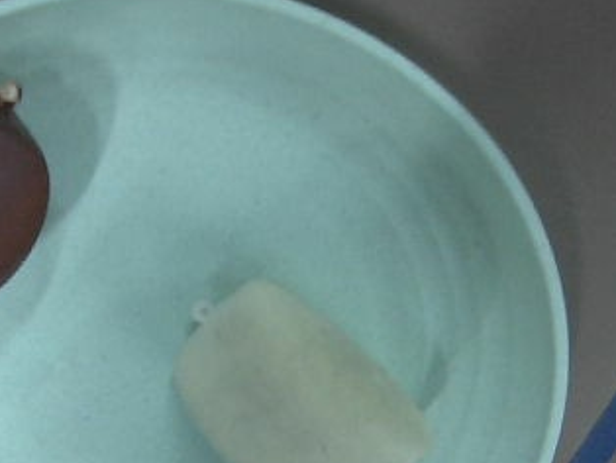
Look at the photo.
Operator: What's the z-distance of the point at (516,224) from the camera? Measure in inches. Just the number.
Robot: 8.5
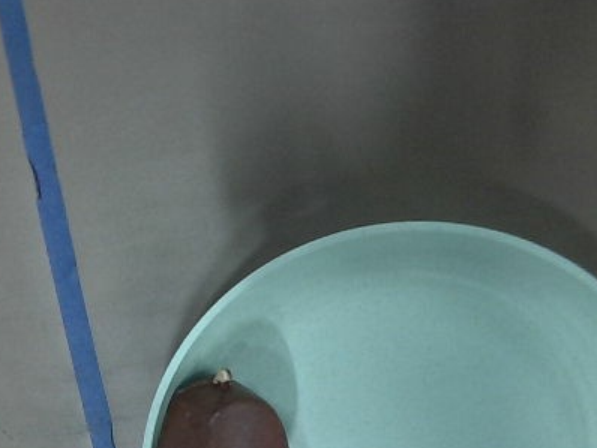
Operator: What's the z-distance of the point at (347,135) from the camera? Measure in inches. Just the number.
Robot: 10.0
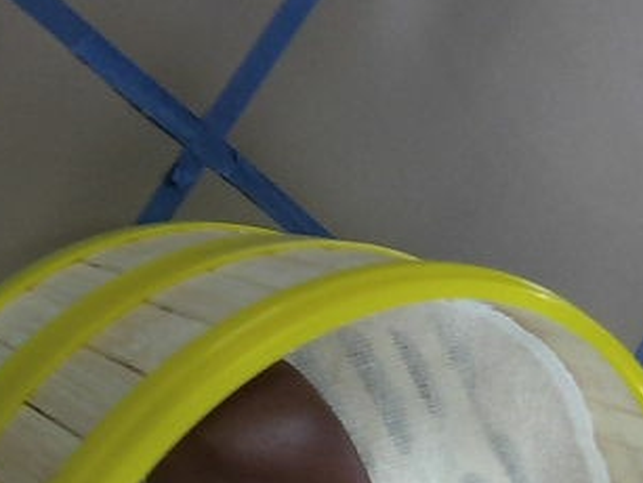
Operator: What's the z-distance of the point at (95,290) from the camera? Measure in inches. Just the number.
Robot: 9.4
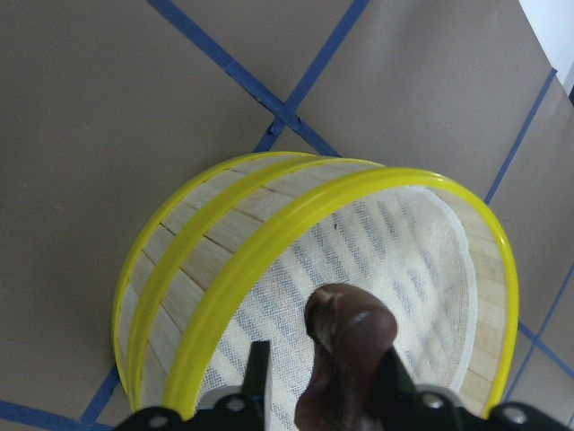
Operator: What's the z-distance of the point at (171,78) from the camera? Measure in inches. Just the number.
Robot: 9.5
